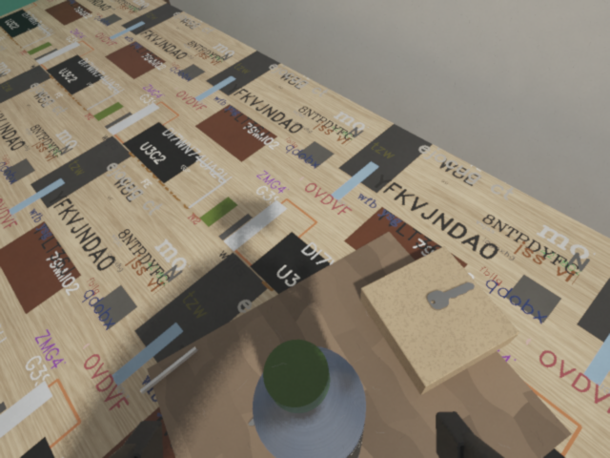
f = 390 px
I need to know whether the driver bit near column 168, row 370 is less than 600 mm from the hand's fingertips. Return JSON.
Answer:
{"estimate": true}
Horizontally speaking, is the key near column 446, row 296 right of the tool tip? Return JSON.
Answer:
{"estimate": true}
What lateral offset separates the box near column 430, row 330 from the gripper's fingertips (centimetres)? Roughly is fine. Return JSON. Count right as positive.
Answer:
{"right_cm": 12}
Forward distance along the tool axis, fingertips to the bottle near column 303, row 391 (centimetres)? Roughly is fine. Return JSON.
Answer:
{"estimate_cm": 6}
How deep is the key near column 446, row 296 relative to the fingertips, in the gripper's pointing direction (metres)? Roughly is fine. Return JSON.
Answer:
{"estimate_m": 0.26}
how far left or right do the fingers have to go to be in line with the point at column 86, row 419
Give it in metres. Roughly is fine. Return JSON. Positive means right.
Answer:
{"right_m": -0.20}
